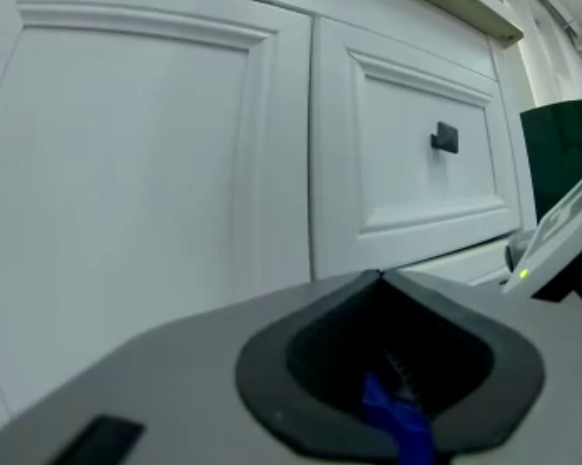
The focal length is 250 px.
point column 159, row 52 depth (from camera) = 6.4 inches.
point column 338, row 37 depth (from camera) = 7.1 inches.
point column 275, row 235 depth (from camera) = 7.4 inches.
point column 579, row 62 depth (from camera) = 53.0 inches.
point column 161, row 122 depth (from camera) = 6.7 inches.
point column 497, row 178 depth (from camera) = 9.6 inches.
